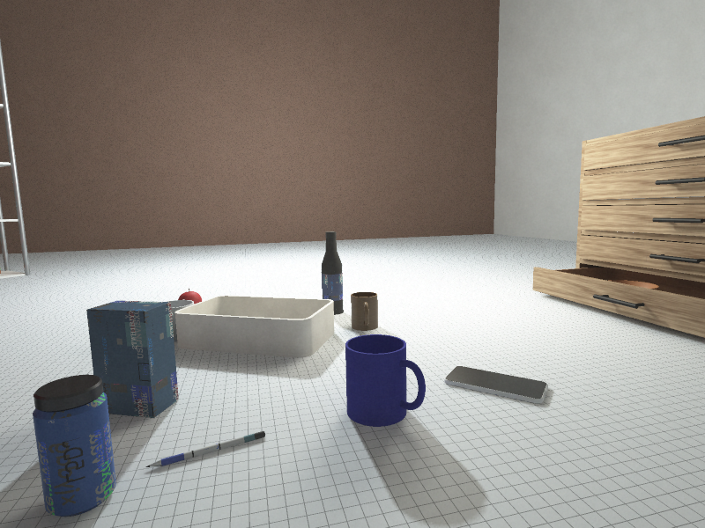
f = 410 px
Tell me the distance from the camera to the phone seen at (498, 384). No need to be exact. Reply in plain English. 26 in.
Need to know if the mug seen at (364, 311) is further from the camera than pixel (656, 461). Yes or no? Yes
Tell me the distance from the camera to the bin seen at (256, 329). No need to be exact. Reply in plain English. Close to 33 in.
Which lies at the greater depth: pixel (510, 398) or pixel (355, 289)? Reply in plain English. Pixel (355, 289) is further away.
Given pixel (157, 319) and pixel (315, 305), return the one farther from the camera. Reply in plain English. The more distant is pixel (315, 305).
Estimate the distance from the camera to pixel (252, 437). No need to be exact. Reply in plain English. Depth: 21 in.
